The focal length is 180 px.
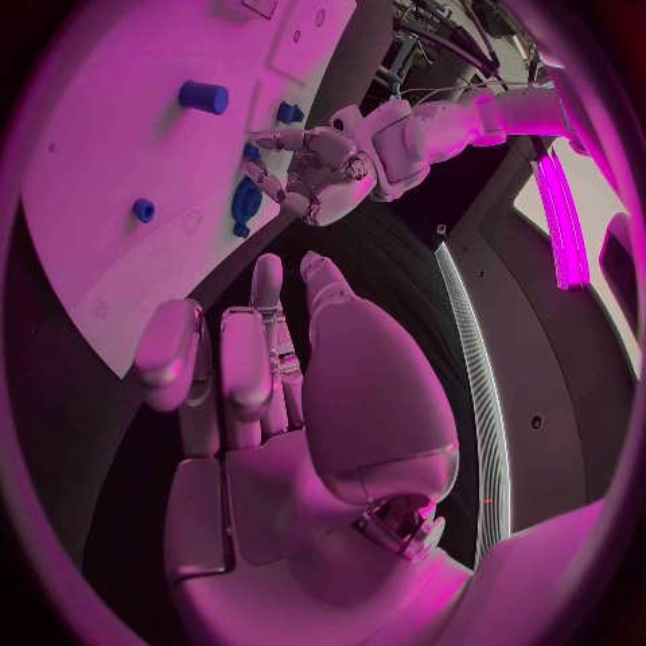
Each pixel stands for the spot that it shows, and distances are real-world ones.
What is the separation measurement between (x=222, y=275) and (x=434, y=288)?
2283mm

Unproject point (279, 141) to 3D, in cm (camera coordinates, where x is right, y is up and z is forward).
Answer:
(-4.4, 16.3, 16.3)

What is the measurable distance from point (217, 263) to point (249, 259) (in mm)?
139

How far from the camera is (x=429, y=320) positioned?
4.860 feet

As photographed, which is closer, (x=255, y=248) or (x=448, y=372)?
(x=255, y=248)

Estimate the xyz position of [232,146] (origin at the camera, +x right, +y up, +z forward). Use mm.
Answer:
(-97, 159, 153)

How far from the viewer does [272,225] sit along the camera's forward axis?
0.418 metres

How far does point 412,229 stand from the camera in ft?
8.842

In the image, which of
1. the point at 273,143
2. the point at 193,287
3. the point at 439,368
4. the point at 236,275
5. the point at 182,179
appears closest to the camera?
the point at 182,179

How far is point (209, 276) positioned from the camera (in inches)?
9.94

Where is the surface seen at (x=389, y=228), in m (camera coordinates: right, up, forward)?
(0.904, 0.957, 2.075)

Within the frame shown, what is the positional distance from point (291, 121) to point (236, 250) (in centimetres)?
19.8

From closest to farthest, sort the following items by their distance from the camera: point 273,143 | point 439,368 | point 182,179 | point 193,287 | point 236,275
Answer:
point 182,179 < point 273,143 < point 193,287 < point 236,275 < point 439,368

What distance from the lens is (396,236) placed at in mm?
2066

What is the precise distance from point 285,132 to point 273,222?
0.888ft

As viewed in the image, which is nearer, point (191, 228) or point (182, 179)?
point (182, 179)

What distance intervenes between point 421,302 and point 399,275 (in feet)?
1.030

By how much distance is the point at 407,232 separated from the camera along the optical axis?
96.19 inches

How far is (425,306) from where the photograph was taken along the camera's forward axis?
1.566 meters

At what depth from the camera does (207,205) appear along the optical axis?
0.172 m

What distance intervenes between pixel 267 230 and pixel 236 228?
0.533 ft

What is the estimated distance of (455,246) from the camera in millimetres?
2419
